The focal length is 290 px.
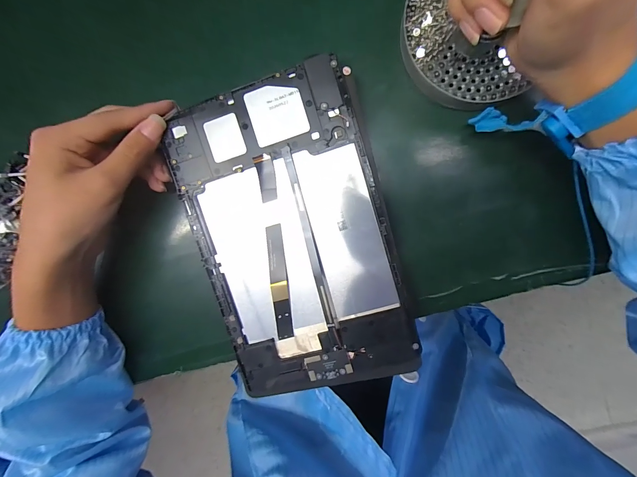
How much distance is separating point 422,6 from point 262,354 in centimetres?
29.2

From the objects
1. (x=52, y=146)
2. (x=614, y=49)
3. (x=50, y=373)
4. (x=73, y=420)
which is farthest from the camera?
(x=73, y=420)

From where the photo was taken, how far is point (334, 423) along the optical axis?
10.68 inches

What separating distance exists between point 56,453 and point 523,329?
46.04 inches

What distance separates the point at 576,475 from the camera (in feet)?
0.594

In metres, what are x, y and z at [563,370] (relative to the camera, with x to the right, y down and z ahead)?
(0.831, 0.447, 0.991)

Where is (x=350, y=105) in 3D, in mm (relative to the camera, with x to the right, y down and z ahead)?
(24, -98, 215)

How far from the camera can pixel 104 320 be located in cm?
26.5

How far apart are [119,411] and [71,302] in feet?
0.410

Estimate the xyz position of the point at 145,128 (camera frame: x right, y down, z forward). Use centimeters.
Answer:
(-12.9, -8.3, 21.8)

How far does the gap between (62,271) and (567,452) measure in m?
0.376

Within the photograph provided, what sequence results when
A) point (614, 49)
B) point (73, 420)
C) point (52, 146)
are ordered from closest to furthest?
point (614, 49)
point (52, 146)
point (73, 420)

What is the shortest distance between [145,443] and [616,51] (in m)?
0.455

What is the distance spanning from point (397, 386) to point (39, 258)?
314mm

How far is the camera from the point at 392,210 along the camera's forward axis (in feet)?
0.773

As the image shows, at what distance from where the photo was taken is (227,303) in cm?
24.3

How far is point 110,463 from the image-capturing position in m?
0.263

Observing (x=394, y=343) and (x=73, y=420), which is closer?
(x=394, y=343)

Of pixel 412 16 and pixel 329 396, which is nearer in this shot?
pixel 412 16

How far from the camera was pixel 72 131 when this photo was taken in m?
0.198

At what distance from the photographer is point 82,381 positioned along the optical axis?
9.65 inches

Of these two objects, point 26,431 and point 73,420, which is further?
point 73,420

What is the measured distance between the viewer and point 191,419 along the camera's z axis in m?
1.231
